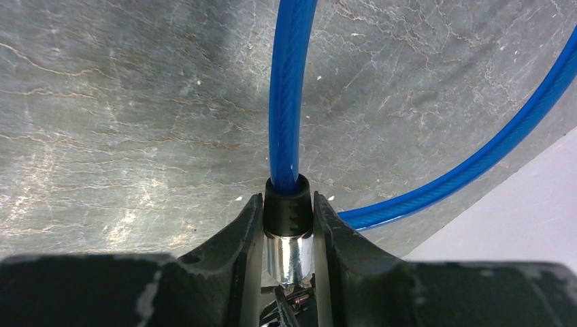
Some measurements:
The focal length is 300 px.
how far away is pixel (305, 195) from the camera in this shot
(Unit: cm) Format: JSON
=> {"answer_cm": 12.8}
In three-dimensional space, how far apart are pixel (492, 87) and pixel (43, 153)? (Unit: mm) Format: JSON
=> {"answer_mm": 322}
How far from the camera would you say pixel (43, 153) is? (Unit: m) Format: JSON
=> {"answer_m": 0.117}
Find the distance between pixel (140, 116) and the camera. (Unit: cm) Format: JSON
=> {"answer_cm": 12.5}
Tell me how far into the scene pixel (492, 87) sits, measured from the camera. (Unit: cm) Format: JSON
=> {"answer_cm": 26.3}
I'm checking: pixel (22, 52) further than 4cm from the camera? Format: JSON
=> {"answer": true}
